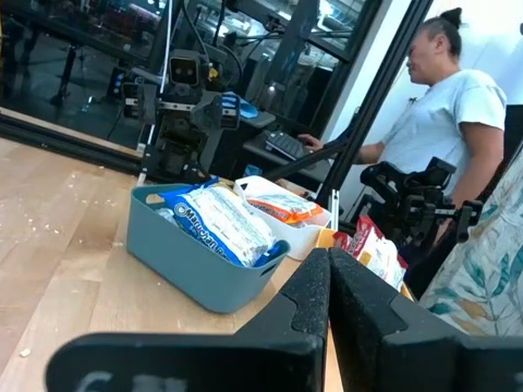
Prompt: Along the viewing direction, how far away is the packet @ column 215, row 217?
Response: around 428 mm

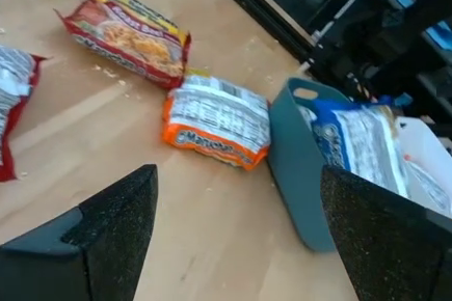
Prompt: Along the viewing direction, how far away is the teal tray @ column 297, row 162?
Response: around 375 mm

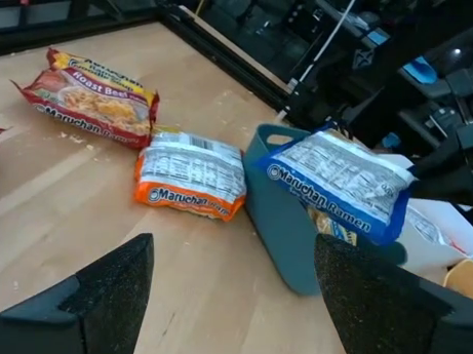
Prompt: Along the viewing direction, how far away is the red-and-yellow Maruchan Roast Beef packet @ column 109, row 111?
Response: around 351 mm

